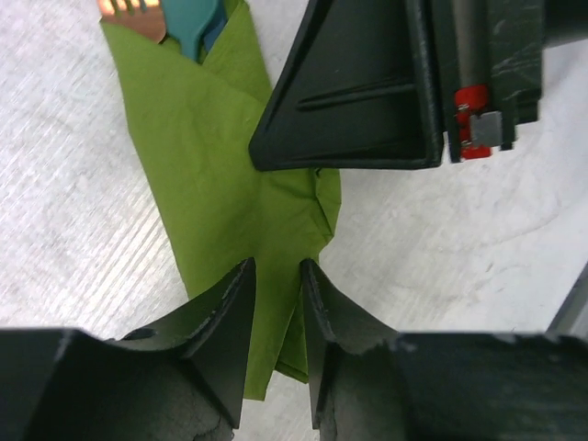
Which side of the fork at [141, 16] are the gripper jaws on in the image, right or left? Format: JSON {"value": "right"}
Ignoring left and right, is the green napkin at [193, 114] up or down from the fork at [141, 16] in the picture? Format: JSON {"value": "down"}
Does shifting the teal spoon at [188, 17] leftward increase its distance from the gripper? Format: JSON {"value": true}
On screen, must the teal spoon at [188, 17] move down or up to reach the green napkin at [193, 114]? Format: JSON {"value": "down"}
Are the parallel jaws to the right of the green napkin at [193, 114]? Format: JSON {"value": true}
Is 20 centimeters of forward travel too little to carry the fingertips to the point where they line up with the fork at [141, 16]? Format: JSON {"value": false}
